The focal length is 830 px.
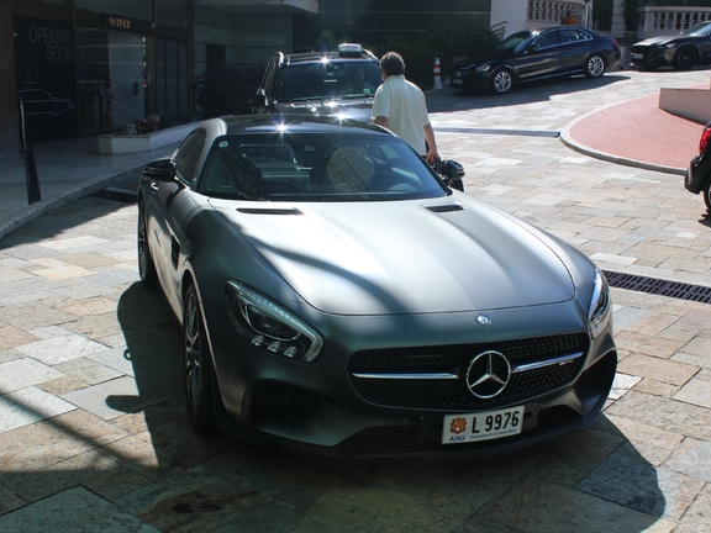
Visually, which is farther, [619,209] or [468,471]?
[619,209]

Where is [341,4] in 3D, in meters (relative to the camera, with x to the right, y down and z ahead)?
(-0.52, -9.53, 30.10)

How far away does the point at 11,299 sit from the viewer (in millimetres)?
6183

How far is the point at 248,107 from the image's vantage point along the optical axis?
67.0ft

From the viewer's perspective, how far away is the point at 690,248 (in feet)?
26.4

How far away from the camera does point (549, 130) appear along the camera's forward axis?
52.9ft

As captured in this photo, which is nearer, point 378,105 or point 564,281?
point 564,281

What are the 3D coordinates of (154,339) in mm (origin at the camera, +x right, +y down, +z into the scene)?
(-1298, 476, 5373)

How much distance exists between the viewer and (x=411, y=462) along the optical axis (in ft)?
11.3

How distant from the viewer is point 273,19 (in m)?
29.6

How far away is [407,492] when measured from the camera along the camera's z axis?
3.50m

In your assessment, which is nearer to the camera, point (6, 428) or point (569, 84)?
point (6, 428)

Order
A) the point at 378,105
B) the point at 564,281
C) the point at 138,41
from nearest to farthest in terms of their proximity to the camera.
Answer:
the point at 564,281, the point at 378,105, the point at 138,41

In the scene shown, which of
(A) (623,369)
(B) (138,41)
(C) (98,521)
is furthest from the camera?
(B) (138,41)

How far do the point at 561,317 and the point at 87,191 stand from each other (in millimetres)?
8905

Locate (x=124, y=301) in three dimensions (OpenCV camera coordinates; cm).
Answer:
(-173, 26, 621)

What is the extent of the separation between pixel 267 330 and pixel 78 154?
12.6 meters

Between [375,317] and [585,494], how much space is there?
1.18m

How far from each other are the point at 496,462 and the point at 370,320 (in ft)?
3.20

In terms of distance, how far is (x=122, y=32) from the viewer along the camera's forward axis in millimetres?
19103

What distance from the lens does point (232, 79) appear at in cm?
1971

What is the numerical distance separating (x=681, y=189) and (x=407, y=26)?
2060 cm

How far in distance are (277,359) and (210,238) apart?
98 cm
